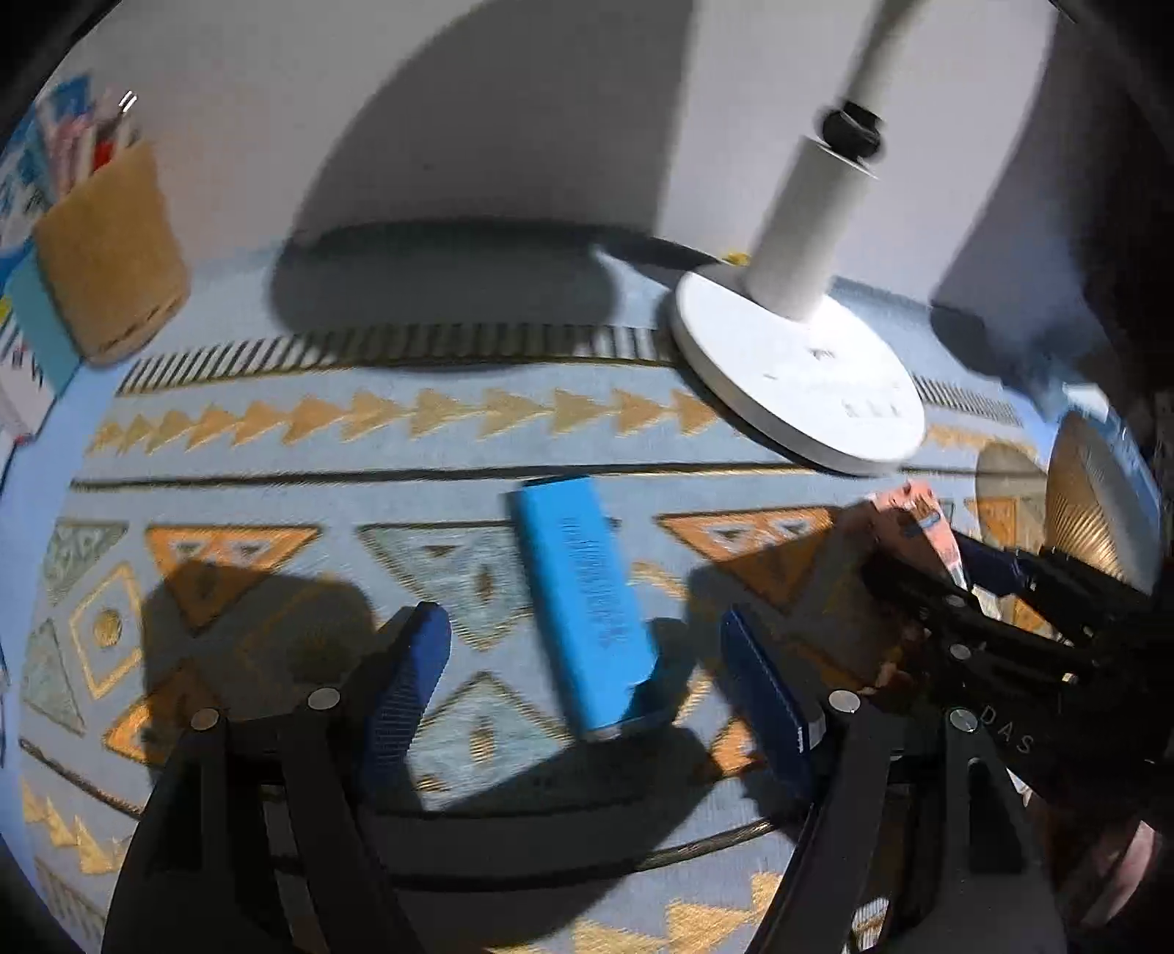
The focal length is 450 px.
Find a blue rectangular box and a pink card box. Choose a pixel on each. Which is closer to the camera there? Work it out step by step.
Blue rectangular box: at (584, 610), depth: about 11.9 cm
Pink card box: at (910, 525), depth: about 14.4 cm
Compare the depths: 11.9 < 14.4
Closer to the camera: blue rectangular box
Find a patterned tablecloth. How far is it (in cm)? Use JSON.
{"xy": [456, 419], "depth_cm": 16.4}
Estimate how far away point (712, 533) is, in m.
0.153
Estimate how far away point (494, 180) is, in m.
0.213
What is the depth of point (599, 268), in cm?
24.2
